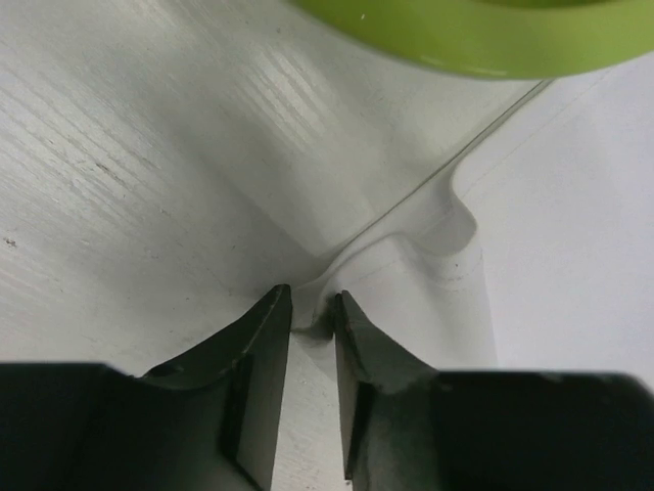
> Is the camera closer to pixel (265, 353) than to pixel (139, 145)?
Yes
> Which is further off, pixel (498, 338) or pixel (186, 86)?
Pixel (498, 338)
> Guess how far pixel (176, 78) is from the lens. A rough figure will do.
112 millimeters
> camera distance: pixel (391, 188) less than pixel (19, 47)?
No
